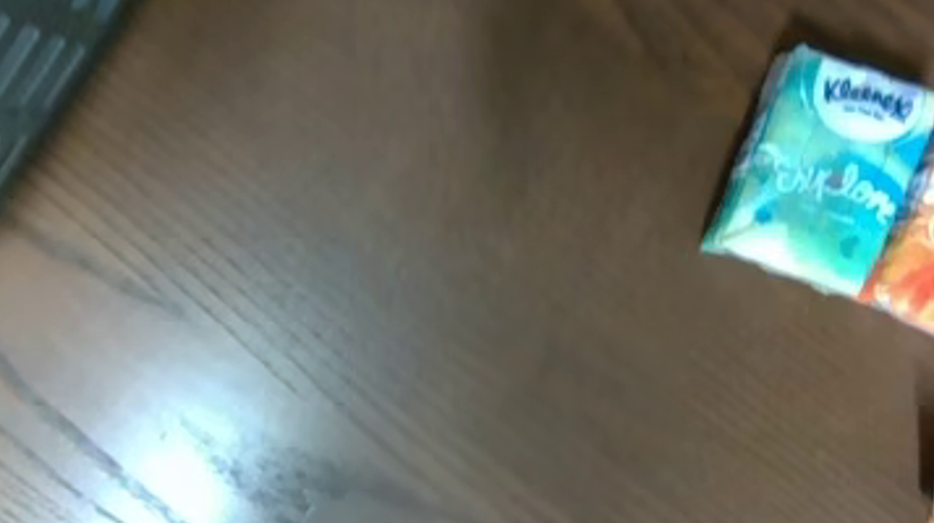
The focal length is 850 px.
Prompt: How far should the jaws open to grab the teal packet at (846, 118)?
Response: I'd estimate 5.4 centimetres.

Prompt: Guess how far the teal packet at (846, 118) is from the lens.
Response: I'd estimate 28.1 centimetres.

